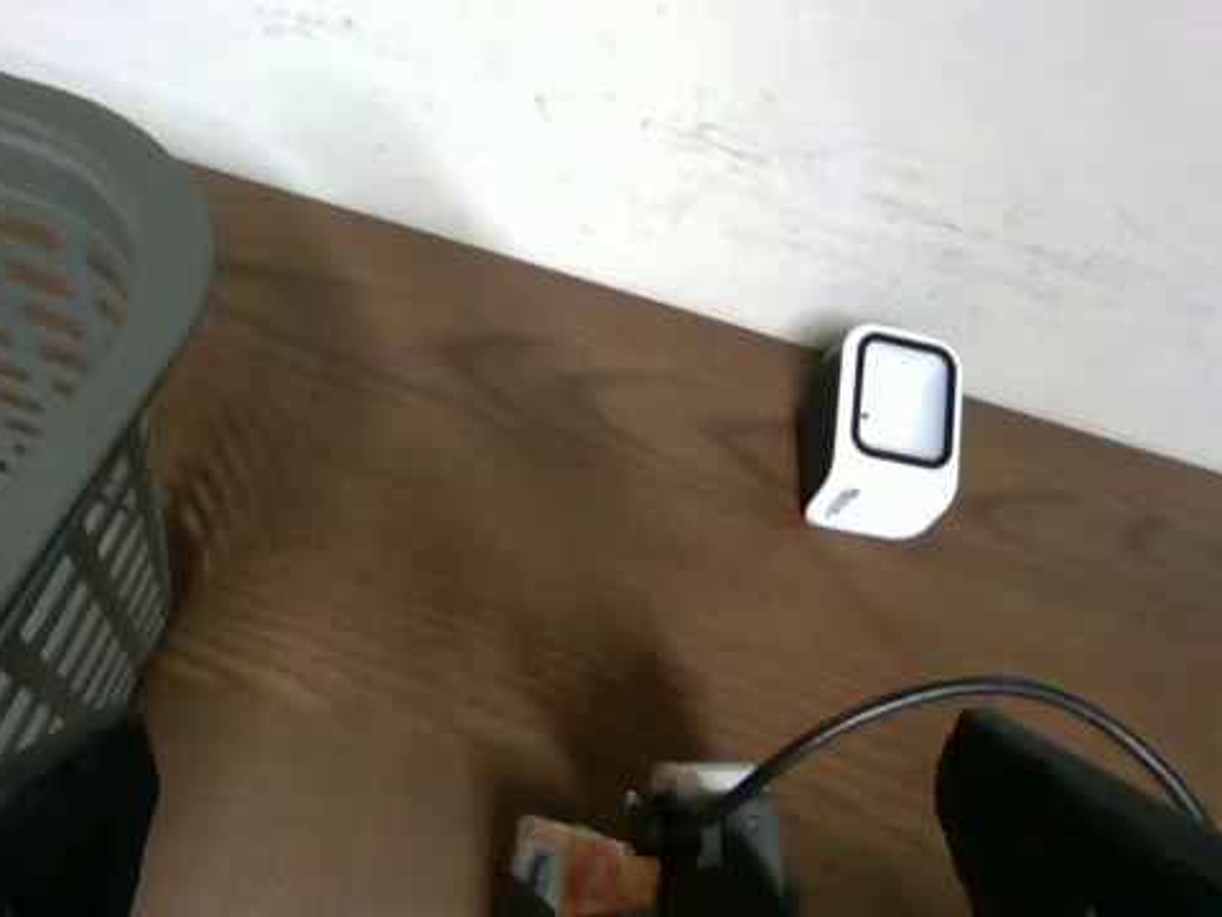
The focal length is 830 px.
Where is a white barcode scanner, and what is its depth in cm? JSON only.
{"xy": [882, 411], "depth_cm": 53.4}
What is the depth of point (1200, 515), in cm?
65.0
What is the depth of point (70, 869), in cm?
8.3
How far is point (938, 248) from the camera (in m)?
0.551
